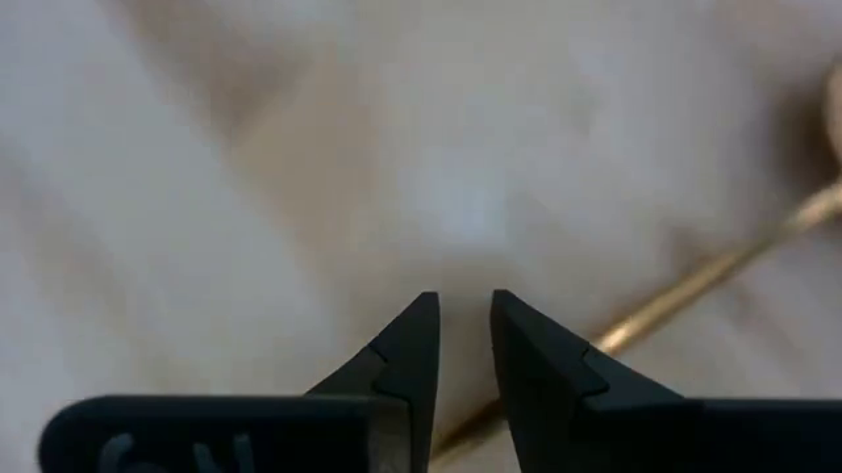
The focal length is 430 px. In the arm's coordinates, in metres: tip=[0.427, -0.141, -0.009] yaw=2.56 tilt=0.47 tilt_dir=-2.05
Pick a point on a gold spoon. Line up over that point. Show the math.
Gold spoon: at (820, 208)
Going straight down, the gripper lands at: (469, 309)
Offset right in the picture ≈ 0.080 m
Offset up in the picture ≈ 0.024 m
Picture right, in the arm's axes = (cos(yaw), sin(yaw)) = (cos(2.56), sin(2.56)) = (-0.836, 0.549)
Picture up, in the arm's axes = (-sin(yaw), cos(yaw)) = (-0.549, -0.836)
Move = offset right · picture right + offset up · picture up = 0.080 · (-0.836, 0.549) + 0.024 · (-0.549, -0.836) = (-0.080, 0.024) m
Goal = tip + move = (0.427, -0.141) + (-0.080, 0.024) = (0.347, -0.117) m
Length of the move = √((-0.080)² + 0.024²) = 0.084 m
Lined up before moving (within 0.02 m)? 0.084 ≥ 0.02, so no
